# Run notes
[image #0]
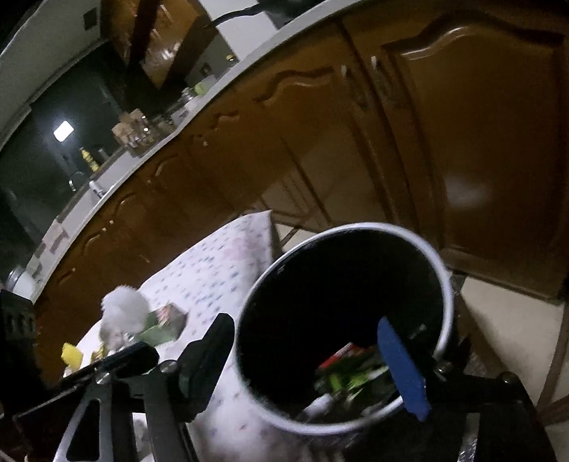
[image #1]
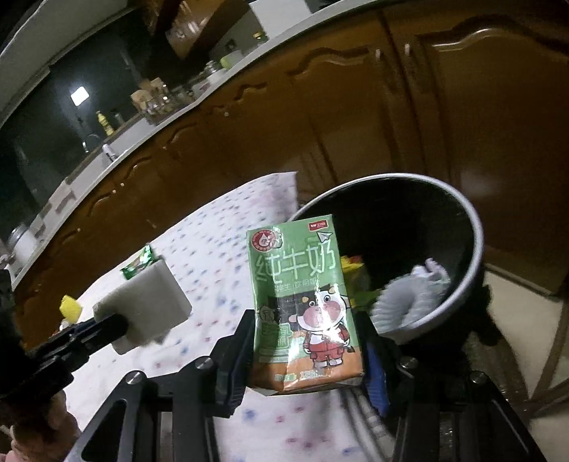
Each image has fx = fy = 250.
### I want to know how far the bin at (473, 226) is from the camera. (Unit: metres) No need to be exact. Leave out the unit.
0.16

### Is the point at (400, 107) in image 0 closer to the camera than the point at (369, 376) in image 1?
No

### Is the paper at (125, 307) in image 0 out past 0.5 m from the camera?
No

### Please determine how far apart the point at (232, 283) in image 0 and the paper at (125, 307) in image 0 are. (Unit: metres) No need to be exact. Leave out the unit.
0.19

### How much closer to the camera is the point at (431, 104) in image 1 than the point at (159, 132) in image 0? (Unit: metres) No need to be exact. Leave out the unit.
1.30

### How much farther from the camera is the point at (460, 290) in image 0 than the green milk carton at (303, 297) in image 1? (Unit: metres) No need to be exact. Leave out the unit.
0.47

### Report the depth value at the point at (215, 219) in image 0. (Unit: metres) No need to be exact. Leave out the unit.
1.69

